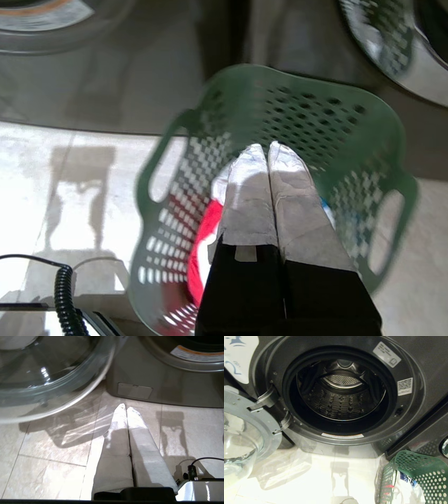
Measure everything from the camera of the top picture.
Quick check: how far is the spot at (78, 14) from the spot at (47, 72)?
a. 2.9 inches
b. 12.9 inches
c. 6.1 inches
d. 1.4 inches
c

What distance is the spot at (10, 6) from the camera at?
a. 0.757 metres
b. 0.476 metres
b

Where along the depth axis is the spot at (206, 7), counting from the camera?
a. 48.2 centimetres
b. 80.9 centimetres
a

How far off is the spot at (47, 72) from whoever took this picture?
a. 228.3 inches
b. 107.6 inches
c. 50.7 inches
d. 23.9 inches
d

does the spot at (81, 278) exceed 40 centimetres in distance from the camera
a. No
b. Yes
b

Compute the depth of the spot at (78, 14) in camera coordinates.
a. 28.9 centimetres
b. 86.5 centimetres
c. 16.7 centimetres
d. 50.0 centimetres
d

